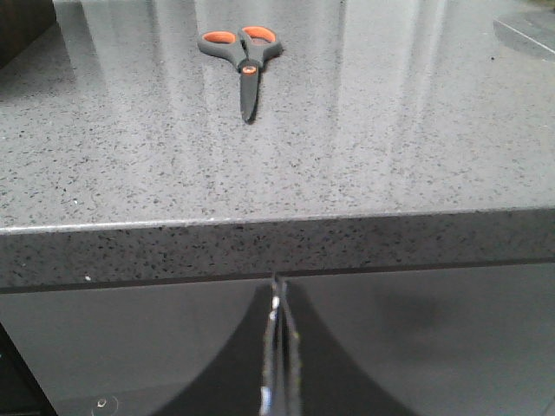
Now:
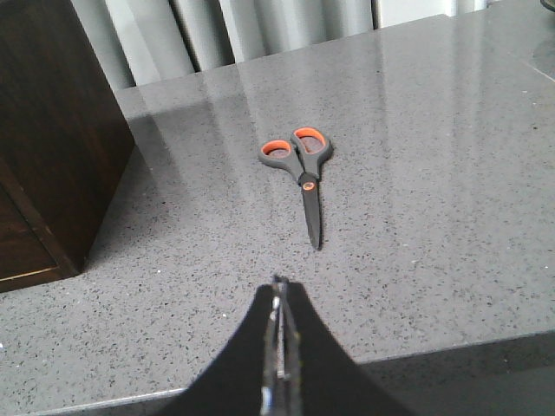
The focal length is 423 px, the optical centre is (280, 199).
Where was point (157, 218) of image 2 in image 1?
[62, 80]
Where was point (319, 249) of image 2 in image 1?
[250, 123]
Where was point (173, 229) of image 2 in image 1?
[80, 90]
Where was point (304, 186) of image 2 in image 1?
[244, 69]
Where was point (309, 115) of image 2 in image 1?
[262, 23]
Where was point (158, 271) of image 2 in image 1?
[49, 122]
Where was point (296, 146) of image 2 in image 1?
[242, 39]
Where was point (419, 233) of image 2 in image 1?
[363, 121]
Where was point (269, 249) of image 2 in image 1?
[191, 117]
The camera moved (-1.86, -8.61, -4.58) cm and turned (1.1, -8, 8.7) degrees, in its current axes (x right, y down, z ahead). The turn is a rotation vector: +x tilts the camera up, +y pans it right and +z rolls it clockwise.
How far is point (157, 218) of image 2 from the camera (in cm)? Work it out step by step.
Same point in image 1: (62, 80)
Lens distortion: small
Without the rotation = (62, 80) rotated by (-1.1, 8, -8.7) degrees = (119, 123)
Parallax in y = 123 - 218 = -95 px
Pixels from centre = 123 - 199 = -76 px
Depth = (focal length × move down - pixels from centre × move ahead) / parallax = (423 × (-8.61) - (-76) × (-4.58)) / (-95) = (-3642.03 - 348.08) / (-95) = -3990.11 / (-95) = 42.0 cm
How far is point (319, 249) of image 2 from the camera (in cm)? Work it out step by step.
Same point in image 1: (250, 123)
Lens distortion: small
Without the rotation = (250, 123) rotated by (-1.1, 8, -8.7) degrees = (298, 132)
Parallax in y = 132 - 249 = -117 px
Pixels from centre = 132 - 199 = -67 px
Depth = (focal length × move down - pixels from centre × move ahead) / parallax = (423 × (-8.61) - (-67) × (-4.58)) / (-117) = (-3642.03 - 306.86) / (-117) = -3948.89 / (-117) = 33.8 cm
